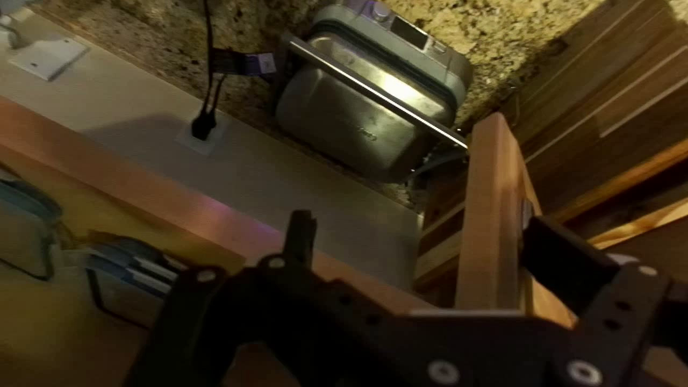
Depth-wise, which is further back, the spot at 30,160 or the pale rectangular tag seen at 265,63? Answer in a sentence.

The pale rectangular tag seen at 265,63 is the farther one.

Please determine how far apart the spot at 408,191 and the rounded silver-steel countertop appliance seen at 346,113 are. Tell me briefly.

Roughly 31.2 centimeters.

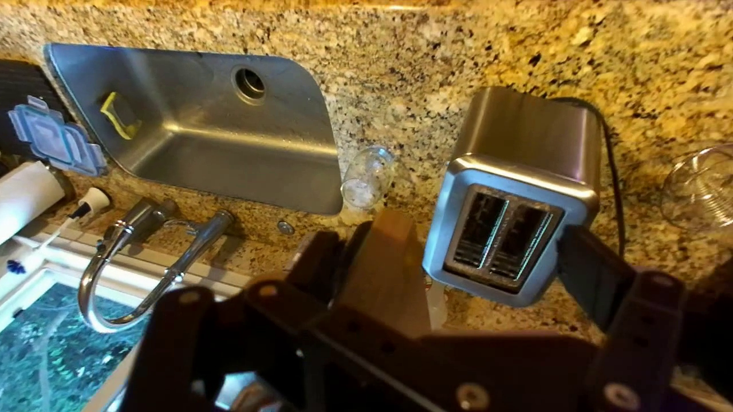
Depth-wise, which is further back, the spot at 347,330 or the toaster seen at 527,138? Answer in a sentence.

The toaster seen at 527,138 is the farther one.

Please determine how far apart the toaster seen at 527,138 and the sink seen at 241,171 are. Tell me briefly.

Roughly 86.2 centimeters.

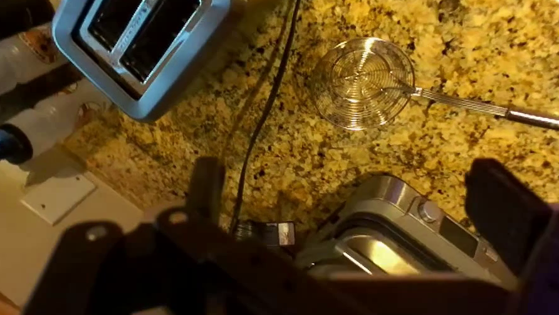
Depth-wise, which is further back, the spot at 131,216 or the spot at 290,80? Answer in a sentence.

The spot at 131,216 is the farther one.

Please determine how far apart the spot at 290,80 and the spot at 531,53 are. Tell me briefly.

Roughly 32.7 centimeters.

